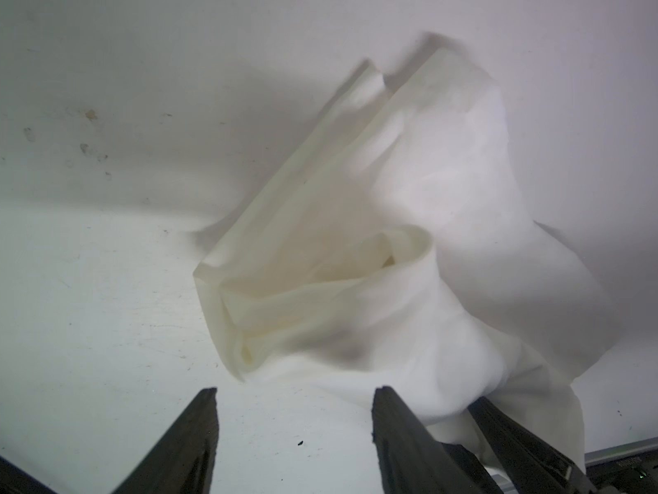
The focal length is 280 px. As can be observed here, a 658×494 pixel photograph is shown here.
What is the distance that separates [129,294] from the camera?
14.3cm

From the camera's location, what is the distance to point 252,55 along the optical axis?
0.421ft

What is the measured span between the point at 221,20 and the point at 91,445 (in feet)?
0.805

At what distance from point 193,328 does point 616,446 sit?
21.64 inches

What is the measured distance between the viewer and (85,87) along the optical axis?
11.1 cm

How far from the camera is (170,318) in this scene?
155 millimetres

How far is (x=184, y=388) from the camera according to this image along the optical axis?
0.173 m

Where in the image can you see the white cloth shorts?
(400,265)

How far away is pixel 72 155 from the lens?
11.6cm

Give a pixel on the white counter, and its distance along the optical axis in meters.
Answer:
[36,308], 0.130 meters

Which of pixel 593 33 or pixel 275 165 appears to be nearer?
pixel 275 165

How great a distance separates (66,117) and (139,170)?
0.034 m

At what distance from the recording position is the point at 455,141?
16.5cm

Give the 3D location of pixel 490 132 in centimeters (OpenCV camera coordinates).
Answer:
(9.4, -6.3, 17.4)

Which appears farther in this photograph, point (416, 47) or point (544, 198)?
point (544, 198)

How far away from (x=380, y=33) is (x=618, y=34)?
165 mm

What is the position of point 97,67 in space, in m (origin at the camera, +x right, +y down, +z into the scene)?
(-0.102, -0.074, 0.110)

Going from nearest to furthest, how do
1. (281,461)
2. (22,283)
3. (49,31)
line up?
(49,31), (22,283), (281,461)

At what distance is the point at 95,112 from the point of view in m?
0.114
